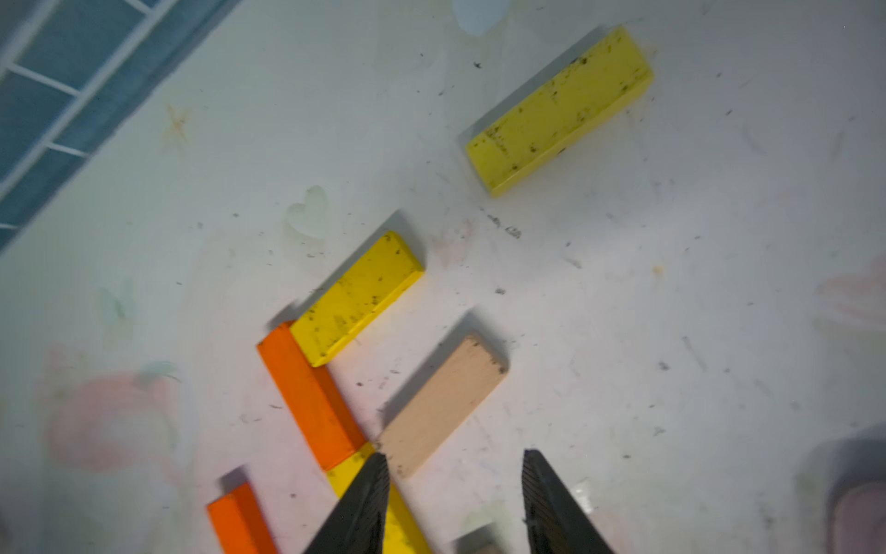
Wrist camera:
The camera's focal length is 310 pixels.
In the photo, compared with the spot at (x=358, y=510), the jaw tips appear higher.
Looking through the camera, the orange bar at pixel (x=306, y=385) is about 203 millimetres away.
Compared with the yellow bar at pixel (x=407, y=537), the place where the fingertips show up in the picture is higher.
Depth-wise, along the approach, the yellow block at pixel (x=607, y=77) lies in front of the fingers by 119 millimetres.
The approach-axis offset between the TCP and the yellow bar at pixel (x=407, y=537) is 41 millimetres.
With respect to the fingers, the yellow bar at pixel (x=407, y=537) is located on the left.
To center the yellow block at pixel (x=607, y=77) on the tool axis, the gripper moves 78 millimetres right and 105 millimetres up.
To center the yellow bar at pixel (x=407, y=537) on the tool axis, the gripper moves 24 millimetres left and 119 millimetres down.
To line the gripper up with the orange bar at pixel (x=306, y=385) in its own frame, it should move 93 millimetres left and 57 millimetres down.
